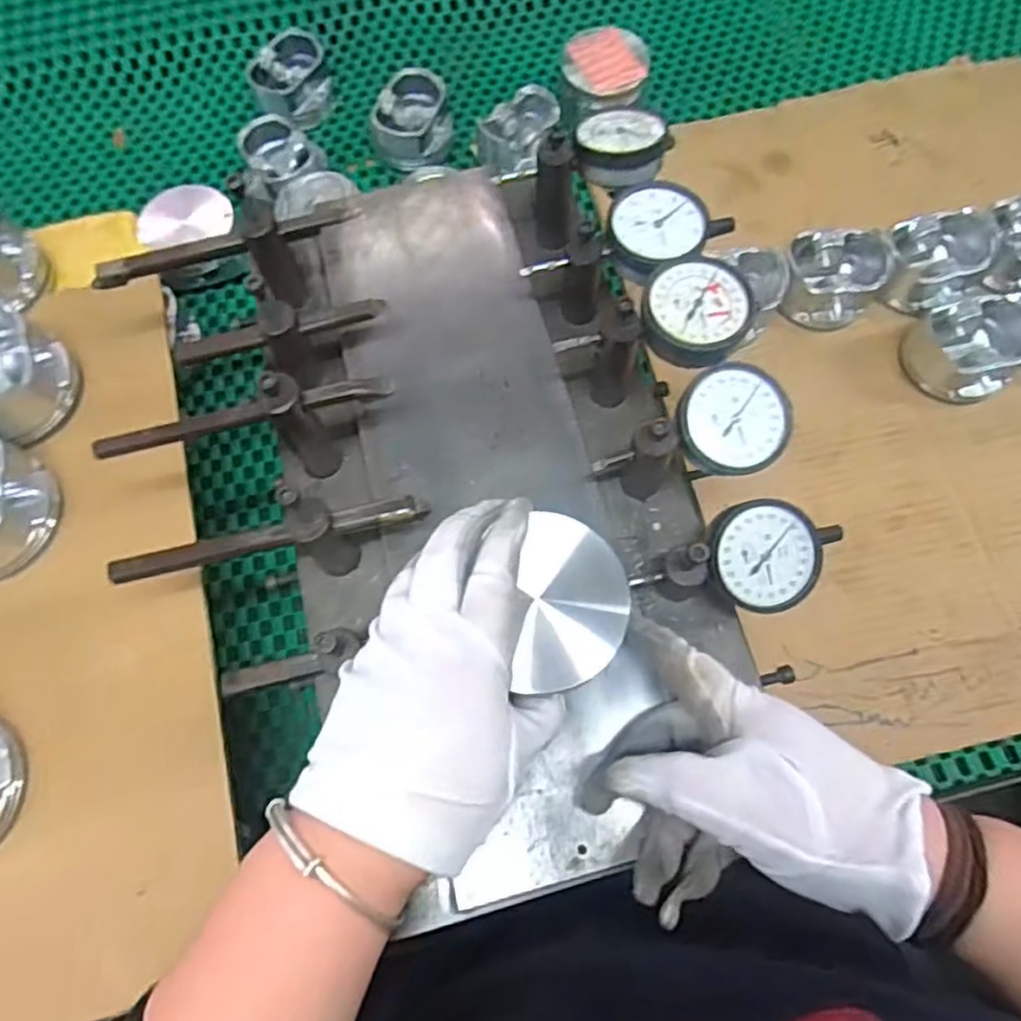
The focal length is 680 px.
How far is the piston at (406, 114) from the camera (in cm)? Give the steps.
Edge pixels: (411, 67), (411, 172)
Real span ~ 9.7 cm
Span in the image = 172 - 67 = 105 px
Depth = focal length * real span / span in the image = 680 * 9.7 / 105 = 62.8 cm
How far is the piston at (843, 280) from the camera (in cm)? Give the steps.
Edge pixels: (788, 262), (894, 262)
Real span ~ 8.8 cm
Span in the image = 894 - 788 = 106 px
Depth = focal length * real span / span in the image = 680 * 8.8 / 106 = 56.5 cm
